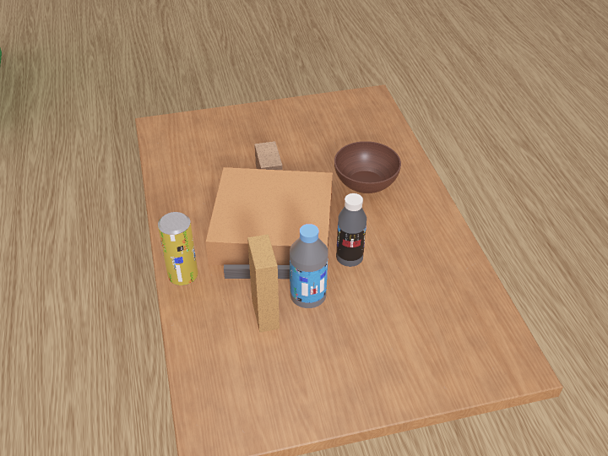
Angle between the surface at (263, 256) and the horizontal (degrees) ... 0
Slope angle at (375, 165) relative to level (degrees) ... 44
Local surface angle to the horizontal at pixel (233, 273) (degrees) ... 88
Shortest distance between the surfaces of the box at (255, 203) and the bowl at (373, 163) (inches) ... 0.6
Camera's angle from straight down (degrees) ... 46
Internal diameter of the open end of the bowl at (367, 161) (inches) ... 5.0
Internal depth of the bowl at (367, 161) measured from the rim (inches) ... 2.0
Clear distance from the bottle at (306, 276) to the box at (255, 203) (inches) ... 0.9
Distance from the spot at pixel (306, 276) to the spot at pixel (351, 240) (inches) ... 4.9
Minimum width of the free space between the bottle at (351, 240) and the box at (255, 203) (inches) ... 0.6
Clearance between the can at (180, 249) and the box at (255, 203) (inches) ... 0.9
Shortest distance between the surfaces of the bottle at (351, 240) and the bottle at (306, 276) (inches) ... 2.4
